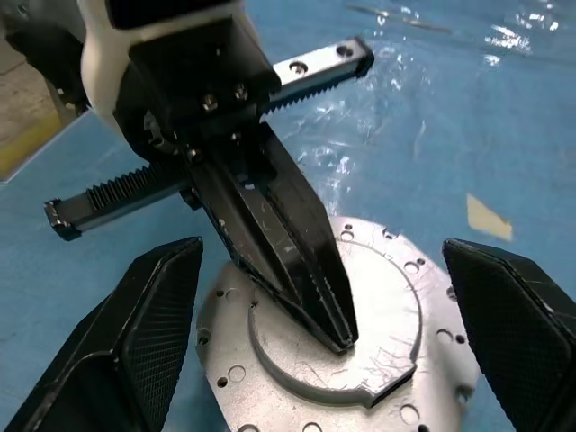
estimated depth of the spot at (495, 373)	8 cm
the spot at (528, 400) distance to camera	7 cm
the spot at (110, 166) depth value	22 cm
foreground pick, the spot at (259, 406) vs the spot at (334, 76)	the spot at (259, 406)
